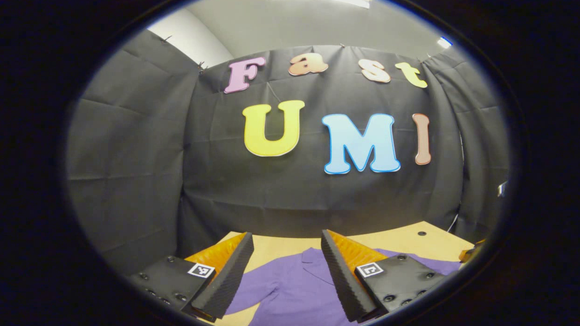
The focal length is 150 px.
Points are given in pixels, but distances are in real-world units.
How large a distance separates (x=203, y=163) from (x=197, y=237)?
640mm

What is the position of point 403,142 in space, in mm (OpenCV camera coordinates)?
(612, -125, 626)

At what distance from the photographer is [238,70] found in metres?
0.92

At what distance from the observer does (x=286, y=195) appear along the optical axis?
71.1 centimetres

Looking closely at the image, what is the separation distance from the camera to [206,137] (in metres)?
0.87

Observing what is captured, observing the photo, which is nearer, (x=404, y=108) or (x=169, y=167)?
(x=404, y=108)

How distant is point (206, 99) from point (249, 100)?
398 millimetres

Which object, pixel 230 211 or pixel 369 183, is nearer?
pixel 369 183

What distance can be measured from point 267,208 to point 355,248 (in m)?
0.67

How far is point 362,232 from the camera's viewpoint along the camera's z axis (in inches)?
25.46

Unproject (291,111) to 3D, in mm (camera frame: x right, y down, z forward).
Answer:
(7, -321, 774)

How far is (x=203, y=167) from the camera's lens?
83.7cm

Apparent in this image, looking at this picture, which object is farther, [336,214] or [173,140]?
[173,140]

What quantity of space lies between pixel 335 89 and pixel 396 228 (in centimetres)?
94.2

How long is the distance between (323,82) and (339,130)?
37.7 centimetres

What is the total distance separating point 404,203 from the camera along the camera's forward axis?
623mm

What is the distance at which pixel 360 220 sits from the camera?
0.65 m

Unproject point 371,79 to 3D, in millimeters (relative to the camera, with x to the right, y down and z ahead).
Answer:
(498, -576, 667)

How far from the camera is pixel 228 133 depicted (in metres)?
0.83

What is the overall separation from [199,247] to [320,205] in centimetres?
100.0

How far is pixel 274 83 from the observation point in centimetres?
84.0
